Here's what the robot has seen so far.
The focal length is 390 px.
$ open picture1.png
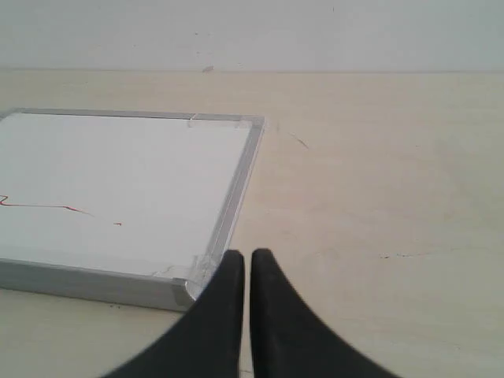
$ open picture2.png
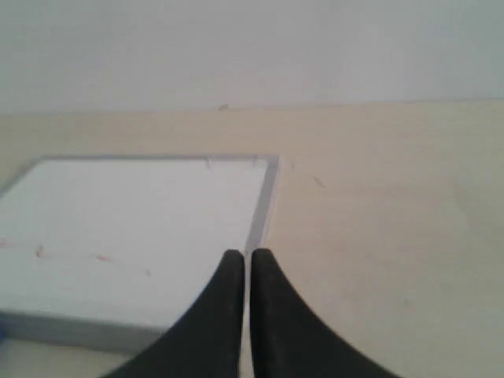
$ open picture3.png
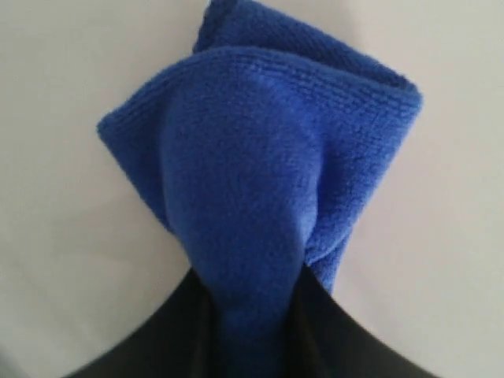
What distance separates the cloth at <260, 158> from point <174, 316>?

~0.037 m

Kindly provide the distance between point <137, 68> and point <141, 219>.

~0.048 m

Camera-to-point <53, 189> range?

~0.123 m

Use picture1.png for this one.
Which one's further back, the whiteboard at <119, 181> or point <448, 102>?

point <448, 102>

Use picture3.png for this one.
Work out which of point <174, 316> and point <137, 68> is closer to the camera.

point <174, 316>

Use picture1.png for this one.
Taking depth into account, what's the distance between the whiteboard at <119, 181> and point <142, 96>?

~0.236 m

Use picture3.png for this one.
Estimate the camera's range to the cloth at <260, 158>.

~0.087 m

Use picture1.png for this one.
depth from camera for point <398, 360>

~0.263 m

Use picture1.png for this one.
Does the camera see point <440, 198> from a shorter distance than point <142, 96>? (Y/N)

Y

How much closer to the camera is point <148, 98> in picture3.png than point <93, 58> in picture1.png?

0.645 m

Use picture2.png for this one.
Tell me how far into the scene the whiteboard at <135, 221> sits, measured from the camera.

~0.480 m

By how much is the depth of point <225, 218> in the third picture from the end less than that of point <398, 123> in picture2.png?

0.231 m

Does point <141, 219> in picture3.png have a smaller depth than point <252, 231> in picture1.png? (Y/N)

Y

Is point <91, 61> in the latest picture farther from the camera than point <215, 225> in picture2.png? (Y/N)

N

